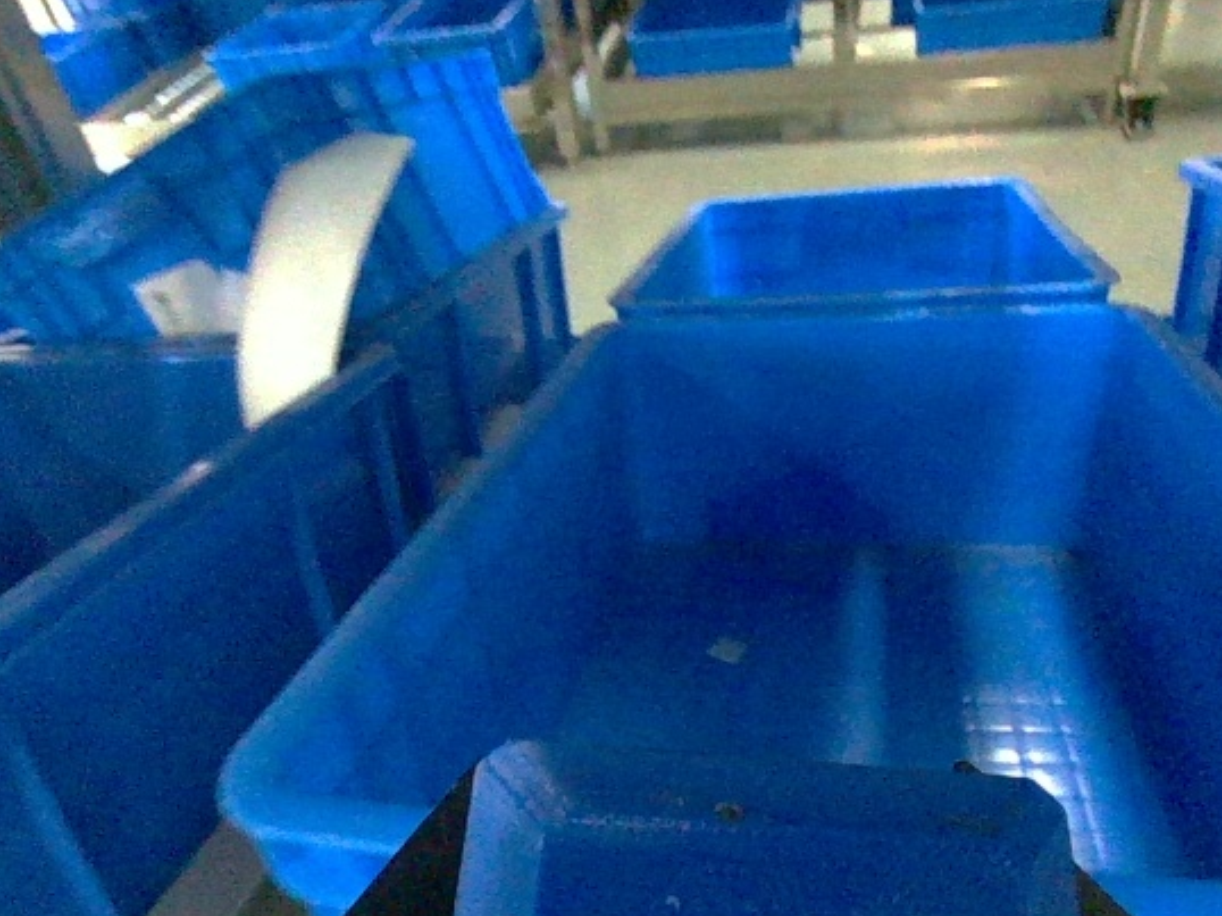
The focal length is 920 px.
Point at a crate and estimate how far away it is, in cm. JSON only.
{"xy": [966, 244], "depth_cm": 90.7}
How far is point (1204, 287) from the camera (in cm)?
82.2
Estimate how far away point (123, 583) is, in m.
0.372
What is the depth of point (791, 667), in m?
0.520
